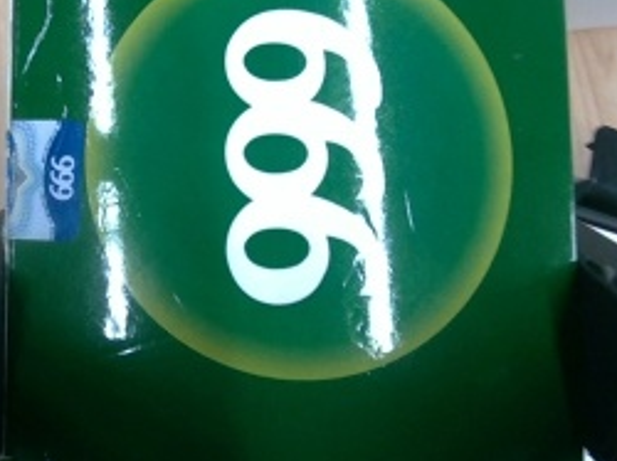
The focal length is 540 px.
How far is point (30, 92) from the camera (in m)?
0.073
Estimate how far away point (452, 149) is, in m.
0.075
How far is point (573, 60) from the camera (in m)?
0.236
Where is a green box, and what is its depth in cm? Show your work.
Location: (292, 213)
Edges: (8, 194), (571, 194)
Size in the image = 571 − 8 = 563 px
True size ≈ 7.9 cm
Depth = focal length × true size / size in the image = 540 × 7.9 / 563 = 7.6 cm
